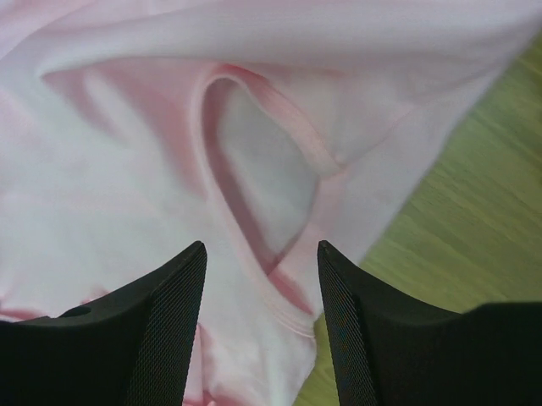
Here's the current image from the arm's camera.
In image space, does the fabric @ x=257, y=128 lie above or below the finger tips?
above
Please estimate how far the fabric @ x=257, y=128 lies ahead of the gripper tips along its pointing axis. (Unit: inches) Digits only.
3
